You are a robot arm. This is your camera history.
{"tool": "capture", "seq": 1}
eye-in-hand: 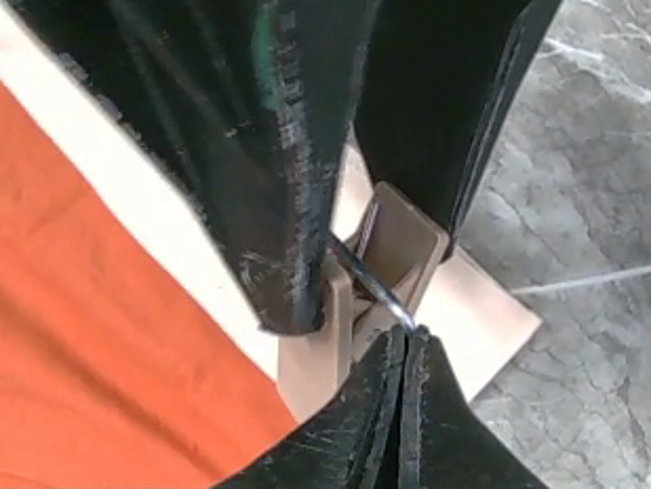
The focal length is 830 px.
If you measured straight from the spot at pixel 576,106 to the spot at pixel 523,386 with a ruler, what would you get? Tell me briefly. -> They're about 9.7 centimeters apart.
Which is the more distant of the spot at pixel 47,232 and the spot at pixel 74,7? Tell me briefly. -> Looks like the spot at pixel 47,232.
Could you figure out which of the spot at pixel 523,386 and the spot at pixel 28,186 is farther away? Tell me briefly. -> The spot at pixel 28,186 is the farther one.
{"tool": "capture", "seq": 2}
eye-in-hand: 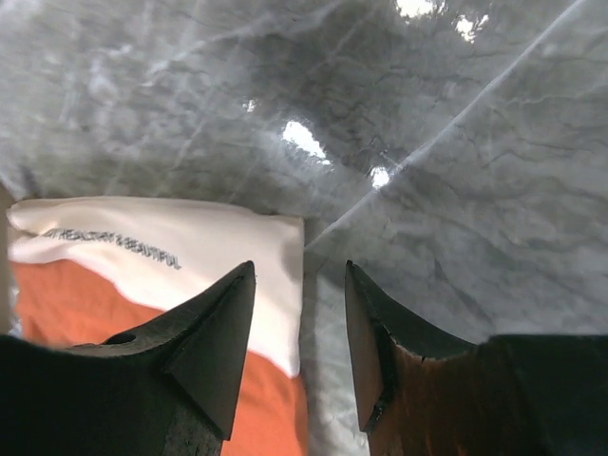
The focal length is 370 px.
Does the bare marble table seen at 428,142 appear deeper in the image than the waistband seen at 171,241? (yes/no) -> No.
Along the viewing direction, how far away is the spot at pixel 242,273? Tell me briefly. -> Looks like 13.1 centimeters.
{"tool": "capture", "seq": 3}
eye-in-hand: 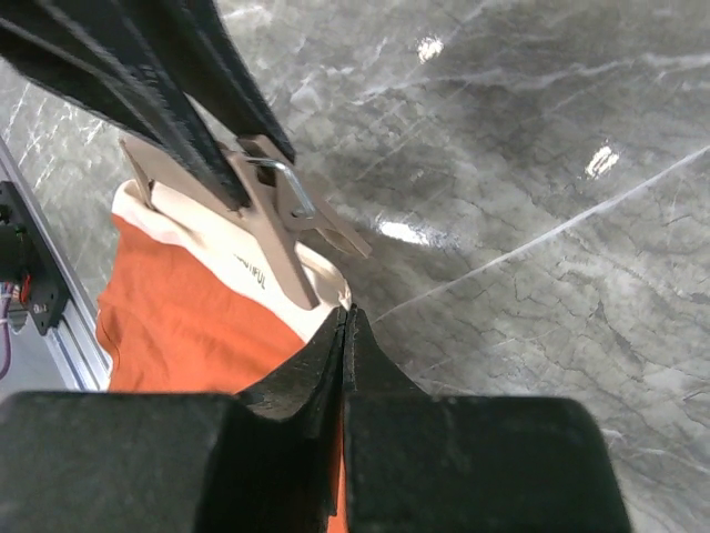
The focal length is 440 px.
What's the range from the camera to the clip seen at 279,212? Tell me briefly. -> Somewhere near 12.9 centimeters.
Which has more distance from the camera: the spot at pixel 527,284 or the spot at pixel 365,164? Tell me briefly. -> the spot at pixel 365,164
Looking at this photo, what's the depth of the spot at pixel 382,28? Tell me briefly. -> 22.8 centimeters or so.
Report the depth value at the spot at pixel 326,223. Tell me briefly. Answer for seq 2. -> It's about 15.3 centimeters away.
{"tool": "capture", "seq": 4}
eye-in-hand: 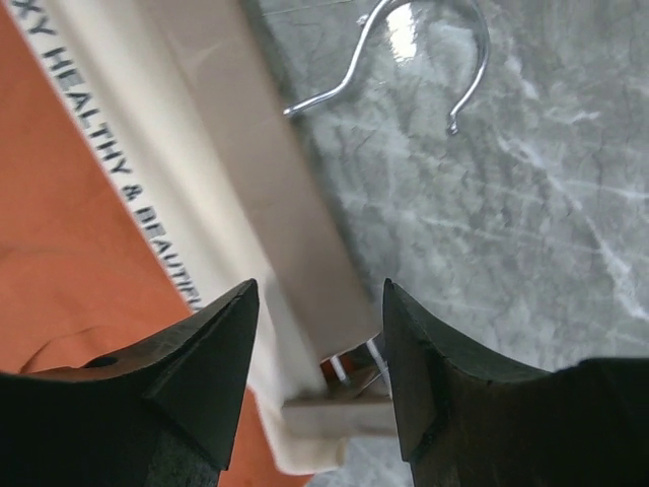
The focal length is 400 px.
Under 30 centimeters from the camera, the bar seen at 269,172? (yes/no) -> Yes.
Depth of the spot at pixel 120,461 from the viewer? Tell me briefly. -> About 6.0 centimeters from the camera.
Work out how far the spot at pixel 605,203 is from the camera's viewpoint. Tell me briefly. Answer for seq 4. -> It's about 15.7 centimeters away.
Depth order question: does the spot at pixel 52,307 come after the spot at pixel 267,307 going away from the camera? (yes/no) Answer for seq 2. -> Yes.
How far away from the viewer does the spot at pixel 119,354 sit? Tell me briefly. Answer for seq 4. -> It's 8.2 centimeters away.
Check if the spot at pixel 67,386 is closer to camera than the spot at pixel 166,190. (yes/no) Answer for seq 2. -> Yes.
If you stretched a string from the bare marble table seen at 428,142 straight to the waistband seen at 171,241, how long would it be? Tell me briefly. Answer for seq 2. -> I'd say 14.2 centimeters.
